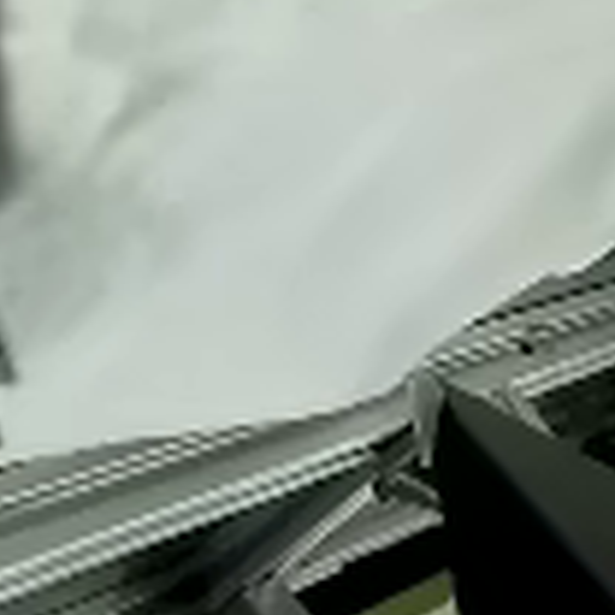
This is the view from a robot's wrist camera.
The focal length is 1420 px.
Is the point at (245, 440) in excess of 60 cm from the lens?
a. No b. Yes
a
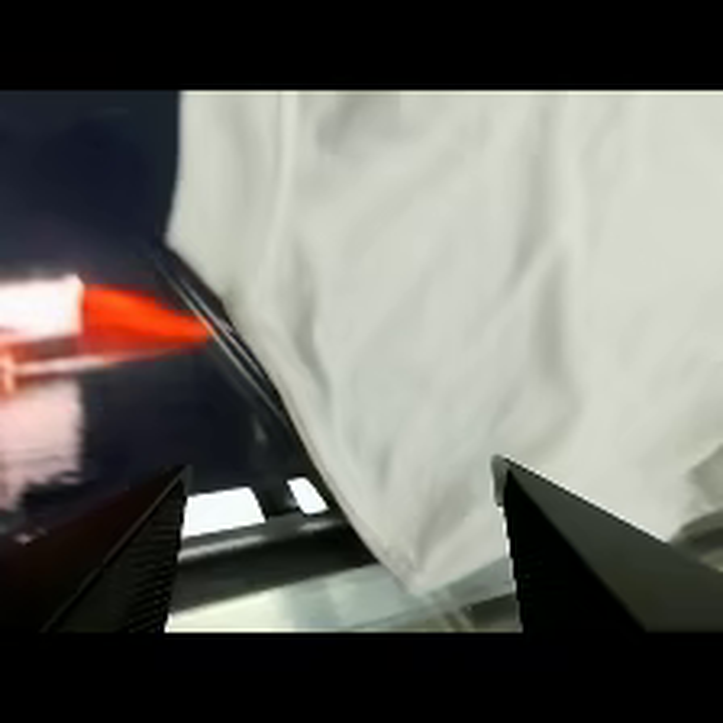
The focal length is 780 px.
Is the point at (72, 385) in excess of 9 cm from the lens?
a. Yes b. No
a
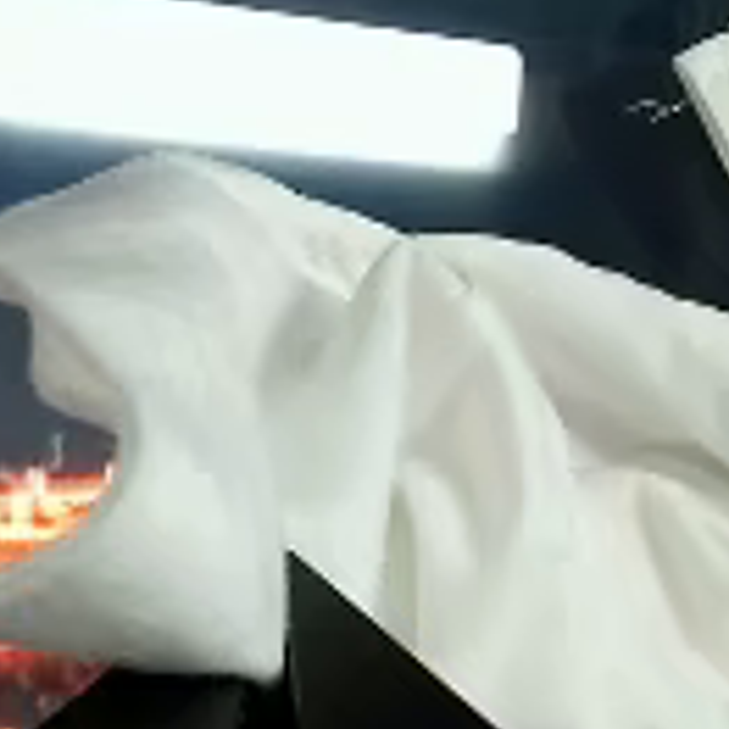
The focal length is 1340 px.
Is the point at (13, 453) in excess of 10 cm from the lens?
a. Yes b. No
a
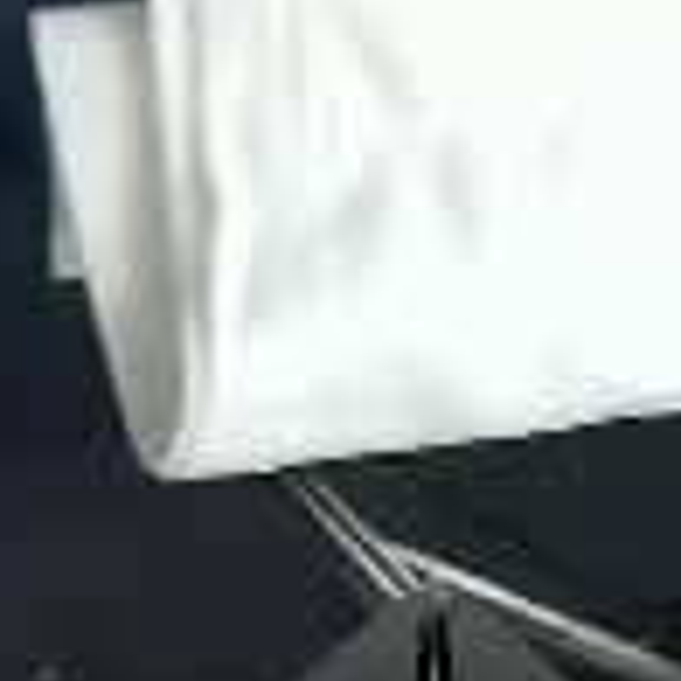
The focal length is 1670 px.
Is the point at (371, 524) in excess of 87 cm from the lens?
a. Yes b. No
b
